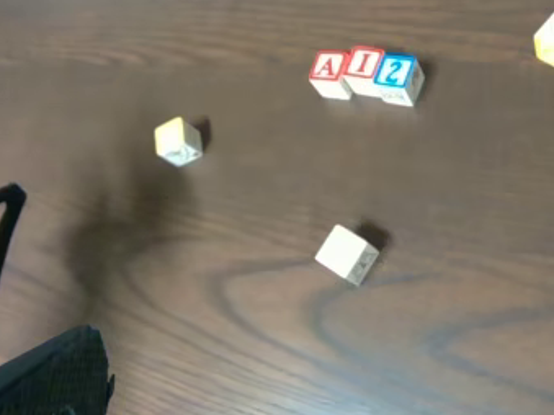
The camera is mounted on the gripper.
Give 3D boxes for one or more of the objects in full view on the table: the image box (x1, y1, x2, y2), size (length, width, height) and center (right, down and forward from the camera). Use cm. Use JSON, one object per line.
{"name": "white wooden block", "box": [315, 225, 379, 286], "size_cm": [3.2, 3.1, 3.1], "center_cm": [5.5, 3.7, 39.6]}
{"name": "white wooden block", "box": [376, 54, 425, 106], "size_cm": [3.4, 3.1, 3.0], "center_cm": [10.3, -10.2, 42.4]}
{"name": "white wooden block", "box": [345, 46, 386, 98], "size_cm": [3.6, 2.8, 3.1], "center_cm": [7.8, -11.3, 44.3]}
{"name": "white wooden block", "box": [309, 51, 353, 100], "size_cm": [3.1, 3.0, 3.1], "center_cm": [5.1, -11.4, 46.0]}
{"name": "white wooden block", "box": [155, 118, 203, 167], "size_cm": [3.2, 3.2, 3.1], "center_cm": [-8.8, -6.1, 52.0]}

